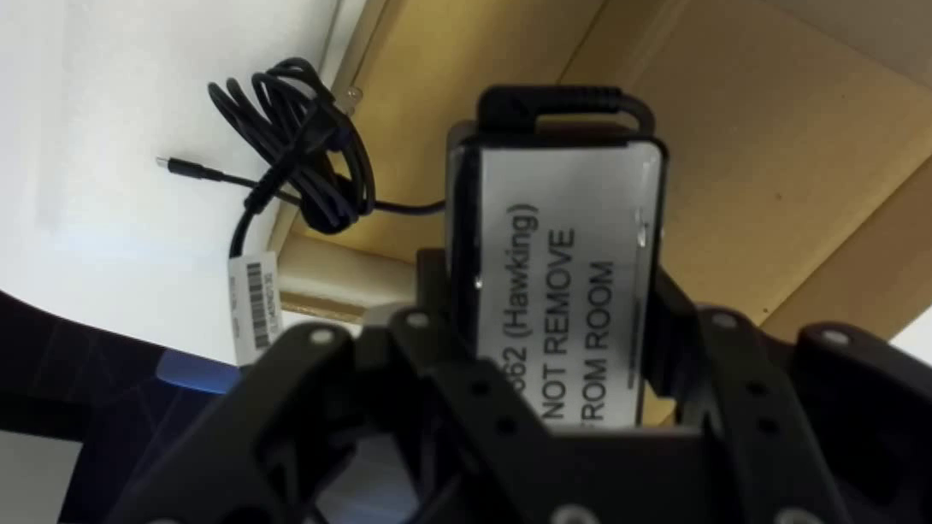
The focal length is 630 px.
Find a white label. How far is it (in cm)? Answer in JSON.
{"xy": [574, 199], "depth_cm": 14.2}
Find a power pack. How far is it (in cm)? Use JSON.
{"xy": [557, 267], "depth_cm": 14.5}
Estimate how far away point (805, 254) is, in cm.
26.6
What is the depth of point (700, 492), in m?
0.085
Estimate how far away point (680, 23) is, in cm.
28.0
